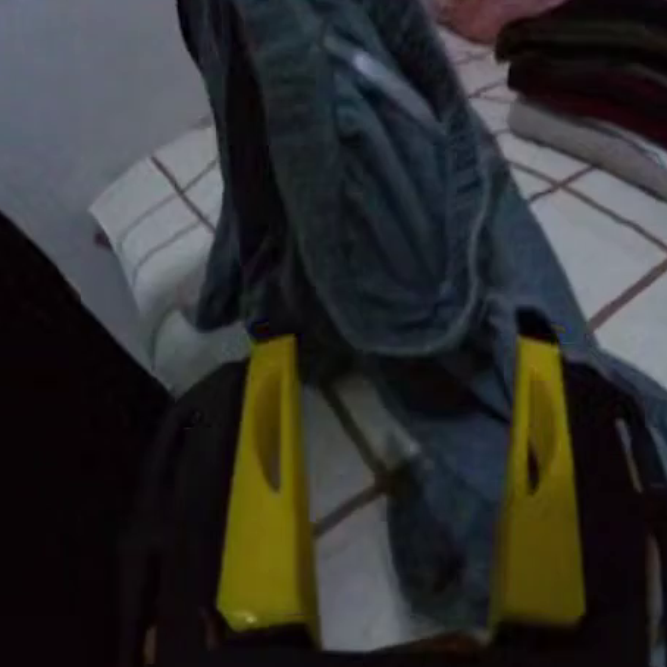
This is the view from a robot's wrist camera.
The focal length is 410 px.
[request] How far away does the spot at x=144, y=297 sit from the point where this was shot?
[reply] 53.2 cm.
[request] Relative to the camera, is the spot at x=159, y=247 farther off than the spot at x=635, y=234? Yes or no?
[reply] Yes.
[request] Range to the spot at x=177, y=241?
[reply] 60.8 cm.
